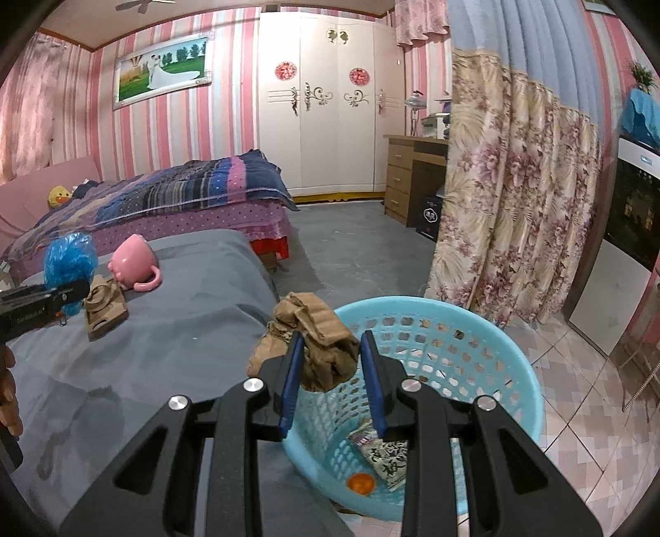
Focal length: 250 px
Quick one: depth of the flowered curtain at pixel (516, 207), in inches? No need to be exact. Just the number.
22
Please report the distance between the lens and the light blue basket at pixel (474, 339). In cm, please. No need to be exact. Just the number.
26
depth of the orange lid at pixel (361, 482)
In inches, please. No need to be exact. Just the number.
11
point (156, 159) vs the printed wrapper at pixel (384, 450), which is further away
point (156, 159)
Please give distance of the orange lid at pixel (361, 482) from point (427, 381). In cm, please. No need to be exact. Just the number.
18
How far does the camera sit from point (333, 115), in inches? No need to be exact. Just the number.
86
